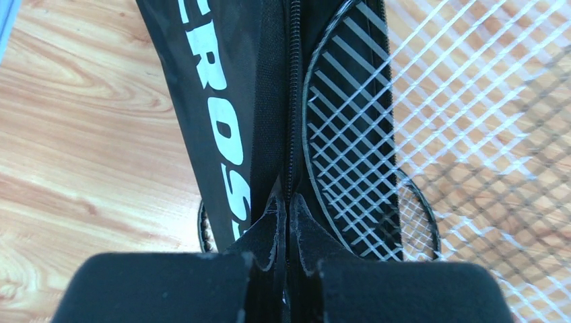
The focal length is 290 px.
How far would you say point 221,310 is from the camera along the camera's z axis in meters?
0.030

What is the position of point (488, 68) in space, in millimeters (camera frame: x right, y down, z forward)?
(205, -99, 298)

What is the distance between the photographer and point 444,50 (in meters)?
0.294

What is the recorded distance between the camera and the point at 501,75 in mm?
299

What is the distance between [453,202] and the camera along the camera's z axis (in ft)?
0.966

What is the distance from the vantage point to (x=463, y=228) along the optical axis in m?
0.295

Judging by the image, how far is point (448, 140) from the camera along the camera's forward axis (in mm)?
294

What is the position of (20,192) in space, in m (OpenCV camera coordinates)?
(-0.243, 0.025, 0.259)

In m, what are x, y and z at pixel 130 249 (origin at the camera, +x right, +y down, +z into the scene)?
(-0.148, 0.079, 0.267)

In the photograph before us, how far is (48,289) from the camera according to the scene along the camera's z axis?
26.0cm

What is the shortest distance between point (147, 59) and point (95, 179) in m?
0.120

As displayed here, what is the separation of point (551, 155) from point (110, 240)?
45.0 centimetres

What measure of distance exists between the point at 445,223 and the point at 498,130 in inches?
4.41

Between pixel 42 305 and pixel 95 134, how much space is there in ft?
0.531

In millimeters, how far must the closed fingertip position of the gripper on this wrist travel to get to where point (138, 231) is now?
188

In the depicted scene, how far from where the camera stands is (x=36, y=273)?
0.851 feet

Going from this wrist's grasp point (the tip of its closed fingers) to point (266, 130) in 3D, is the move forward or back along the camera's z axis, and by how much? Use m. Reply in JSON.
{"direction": "back", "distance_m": 0.028}

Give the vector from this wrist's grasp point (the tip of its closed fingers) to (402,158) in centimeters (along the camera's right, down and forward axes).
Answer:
(11.3, -2.3, 14.0)

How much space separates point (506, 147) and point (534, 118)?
44mm

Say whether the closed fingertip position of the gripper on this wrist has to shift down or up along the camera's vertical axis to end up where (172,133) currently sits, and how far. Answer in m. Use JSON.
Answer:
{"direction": "up", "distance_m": 0.046}

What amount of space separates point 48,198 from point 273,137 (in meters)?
0.257

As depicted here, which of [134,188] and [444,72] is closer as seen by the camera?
[134,188]

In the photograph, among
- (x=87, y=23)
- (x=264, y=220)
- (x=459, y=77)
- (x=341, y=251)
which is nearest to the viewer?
(x=341, y=251)

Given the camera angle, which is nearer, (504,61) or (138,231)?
(138,231)

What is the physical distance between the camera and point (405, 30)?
11.40 inches

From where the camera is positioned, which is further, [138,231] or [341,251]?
[138,231]

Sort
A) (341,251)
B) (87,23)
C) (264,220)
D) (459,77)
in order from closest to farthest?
(341,251)
(264,220)
(87,23)
(459,77)
